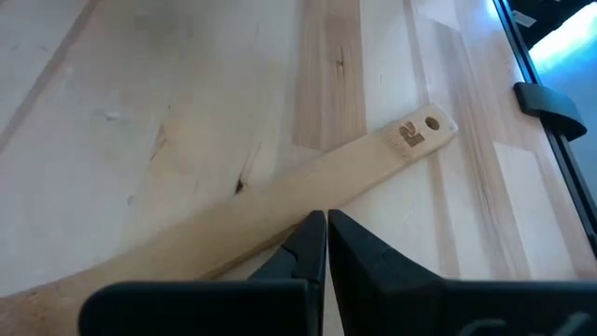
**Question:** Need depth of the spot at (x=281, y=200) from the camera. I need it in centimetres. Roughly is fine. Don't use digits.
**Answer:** Twelve centimetres.

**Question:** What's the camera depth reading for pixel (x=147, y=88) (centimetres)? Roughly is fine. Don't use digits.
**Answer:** Twelve centimetres.

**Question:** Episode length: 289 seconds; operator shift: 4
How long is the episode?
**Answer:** The episode is 289 seconds long.

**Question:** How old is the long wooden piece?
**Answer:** Can't tell from the photo.

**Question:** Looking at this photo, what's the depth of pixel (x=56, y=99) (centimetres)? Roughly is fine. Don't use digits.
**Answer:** Eleven centimetres.

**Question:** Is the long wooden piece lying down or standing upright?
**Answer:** Lying down.

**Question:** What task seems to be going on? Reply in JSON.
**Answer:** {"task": "reaching for or handling a long wooden piece on a wooden surface"}

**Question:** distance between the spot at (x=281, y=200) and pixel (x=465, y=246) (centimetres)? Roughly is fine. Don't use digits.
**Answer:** Nine centimetres.

